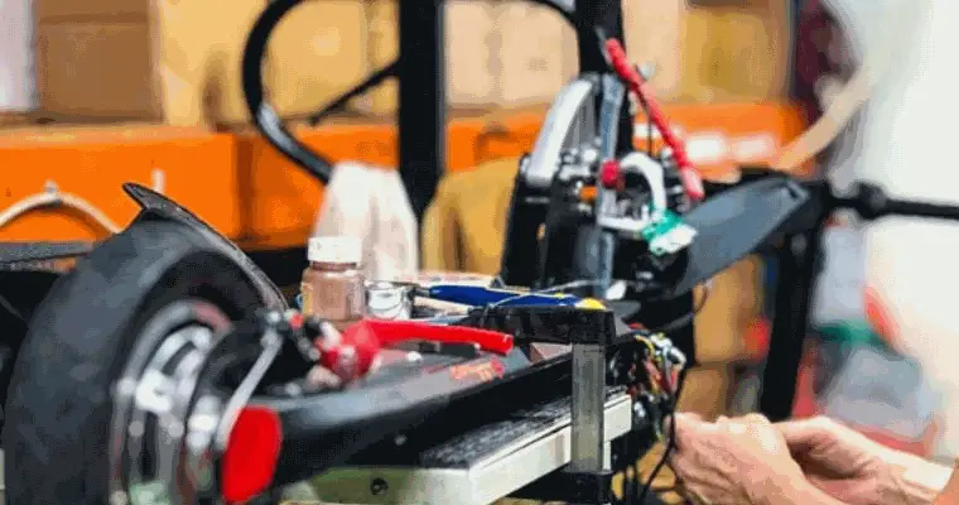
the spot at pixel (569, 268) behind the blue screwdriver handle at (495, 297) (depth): 1.2 feet
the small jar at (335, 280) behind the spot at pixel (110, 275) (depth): 0.9 feet
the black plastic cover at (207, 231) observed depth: 5.1 feet
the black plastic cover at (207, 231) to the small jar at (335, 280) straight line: 0.6 feet
